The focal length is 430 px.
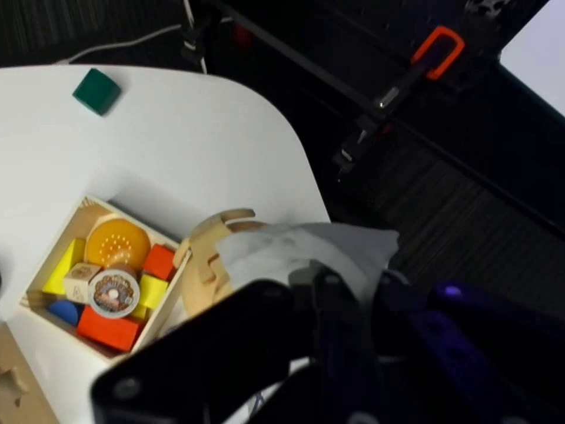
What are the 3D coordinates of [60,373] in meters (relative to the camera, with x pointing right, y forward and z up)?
(-0.245, 0.461, -0.178)

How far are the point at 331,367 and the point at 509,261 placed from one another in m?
1.428

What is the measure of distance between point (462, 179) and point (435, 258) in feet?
0.859

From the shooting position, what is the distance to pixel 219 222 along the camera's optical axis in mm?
260

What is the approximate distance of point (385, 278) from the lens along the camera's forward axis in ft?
0.426

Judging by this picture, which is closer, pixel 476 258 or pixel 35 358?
pixel 35 358

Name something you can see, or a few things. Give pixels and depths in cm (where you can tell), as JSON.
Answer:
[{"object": "napkin", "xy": [278, 254]}, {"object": "bottle", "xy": [200, 264], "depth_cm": 24.4}]

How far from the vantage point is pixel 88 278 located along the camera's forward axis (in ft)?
1.442

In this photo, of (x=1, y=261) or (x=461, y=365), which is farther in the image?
(x=1, y=261)

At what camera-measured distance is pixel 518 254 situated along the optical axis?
4.417ft

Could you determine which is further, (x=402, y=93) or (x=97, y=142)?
(x=97, y=142)

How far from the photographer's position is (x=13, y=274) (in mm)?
482

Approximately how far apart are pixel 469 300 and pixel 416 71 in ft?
0.912

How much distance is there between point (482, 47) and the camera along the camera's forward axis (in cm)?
37.7

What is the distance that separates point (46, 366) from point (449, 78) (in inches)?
19.70

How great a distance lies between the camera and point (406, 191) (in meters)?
1.377

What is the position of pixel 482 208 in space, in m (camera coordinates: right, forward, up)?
(0.605, 1.363, 0.010)

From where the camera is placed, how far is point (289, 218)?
504mm
